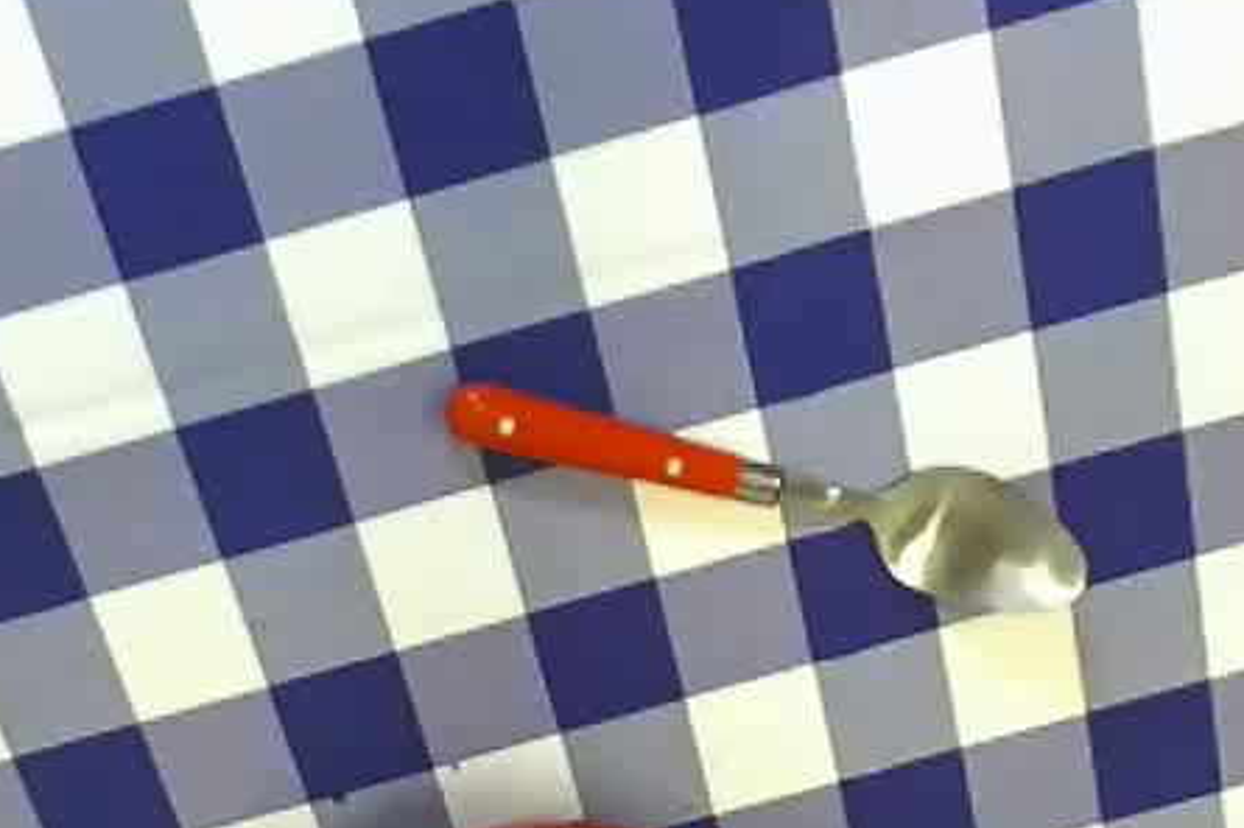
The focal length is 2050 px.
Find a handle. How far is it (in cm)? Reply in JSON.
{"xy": [501, 418], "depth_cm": 57.6}
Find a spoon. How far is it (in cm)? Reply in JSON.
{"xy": [971, 538], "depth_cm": 60.9}
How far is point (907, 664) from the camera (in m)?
0.634
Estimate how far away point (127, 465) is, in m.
0.585
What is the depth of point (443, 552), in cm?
60.4
